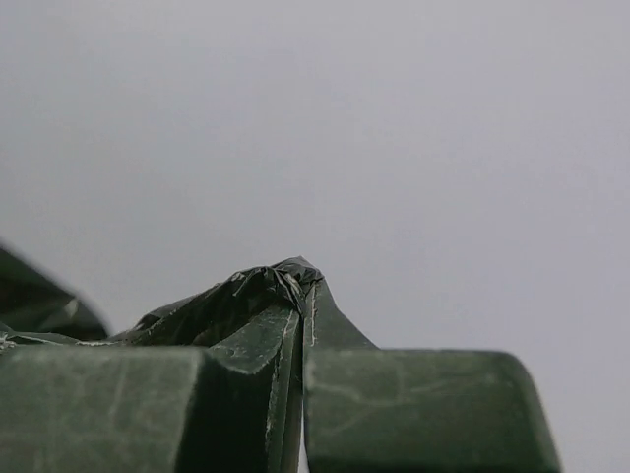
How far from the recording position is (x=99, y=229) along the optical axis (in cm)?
47.0

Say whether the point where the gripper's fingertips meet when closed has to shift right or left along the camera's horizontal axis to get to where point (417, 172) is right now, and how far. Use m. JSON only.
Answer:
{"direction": "right", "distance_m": 0.101}

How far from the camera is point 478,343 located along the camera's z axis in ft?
1.362

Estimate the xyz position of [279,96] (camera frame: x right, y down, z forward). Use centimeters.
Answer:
(-4.5, -14.3, 39.9)

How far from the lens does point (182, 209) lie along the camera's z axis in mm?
446

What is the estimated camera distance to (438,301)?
41.3 centimetres

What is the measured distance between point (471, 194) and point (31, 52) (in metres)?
0.510

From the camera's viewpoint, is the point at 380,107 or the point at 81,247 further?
the point at 81,247

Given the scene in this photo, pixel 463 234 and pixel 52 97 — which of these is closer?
pixel 463 234

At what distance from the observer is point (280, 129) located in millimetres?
407

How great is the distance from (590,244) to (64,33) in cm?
59.8

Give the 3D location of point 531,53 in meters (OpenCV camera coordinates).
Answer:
(0.191, -0.165, 0.350)

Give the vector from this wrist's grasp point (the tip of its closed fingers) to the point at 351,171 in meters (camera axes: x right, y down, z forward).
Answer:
(0.036, -0.083, 0.250)

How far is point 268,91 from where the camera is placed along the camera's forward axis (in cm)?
40.0

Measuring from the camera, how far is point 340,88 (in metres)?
0.384

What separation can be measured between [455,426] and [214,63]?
0.441 meters

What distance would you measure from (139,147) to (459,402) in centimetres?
47.6

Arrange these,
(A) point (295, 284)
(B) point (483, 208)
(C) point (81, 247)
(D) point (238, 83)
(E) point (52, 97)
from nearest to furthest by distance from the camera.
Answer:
(A) point (295, 284), (B) point (483, 208), (D) point (238, 83), (E) point (52, 97), (C) point (81, 247)

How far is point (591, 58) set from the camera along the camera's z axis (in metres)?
0.343

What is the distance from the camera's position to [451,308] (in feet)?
1.352

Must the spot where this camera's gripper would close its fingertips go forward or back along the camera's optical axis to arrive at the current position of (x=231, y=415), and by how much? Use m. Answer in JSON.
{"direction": "back", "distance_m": 0.105}

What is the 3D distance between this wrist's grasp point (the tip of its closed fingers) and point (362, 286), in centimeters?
28.6

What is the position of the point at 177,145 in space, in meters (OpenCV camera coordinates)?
(-0.162, -0.099, 0.431)

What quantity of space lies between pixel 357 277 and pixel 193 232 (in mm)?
197

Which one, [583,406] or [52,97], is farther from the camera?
[52,97]

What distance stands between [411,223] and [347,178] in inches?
3.16

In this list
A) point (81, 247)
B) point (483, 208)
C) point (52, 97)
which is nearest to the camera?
point (483, 208)
